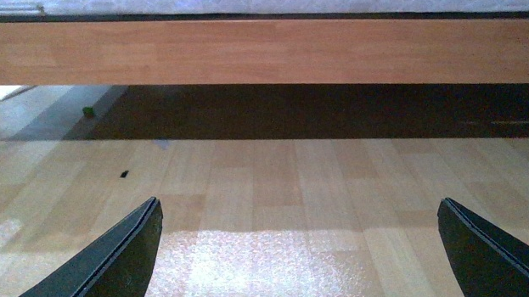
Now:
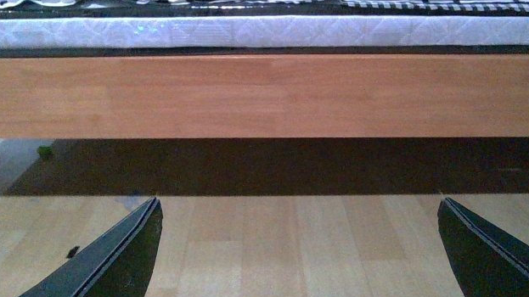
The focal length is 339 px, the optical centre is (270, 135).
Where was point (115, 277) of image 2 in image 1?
on the gripper
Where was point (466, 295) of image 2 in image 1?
[466, 290]
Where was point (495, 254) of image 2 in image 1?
on the gripper
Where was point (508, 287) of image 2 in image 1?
on the gripper
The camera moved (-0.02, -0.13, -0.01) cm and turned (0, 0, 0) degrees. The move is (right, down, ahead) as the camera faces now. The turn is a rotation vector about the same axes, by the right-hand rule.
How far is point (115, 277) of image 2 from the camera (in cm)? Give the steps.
In image 1: it moves with the camera, so can't triangulate
Estimated depth ≈ 7.5 cm
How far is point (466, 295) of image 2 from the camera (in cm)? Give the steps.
In image 1: (466, 290)
Lens distortion: small
Corrected for the turn = (466, 290) rotated by (0, 0, 0) degrees = (466, 290)
Disparity in y = 290 - 295 = -5 px, too small to triangulate
Estimated depth ≈ 8.8 cm
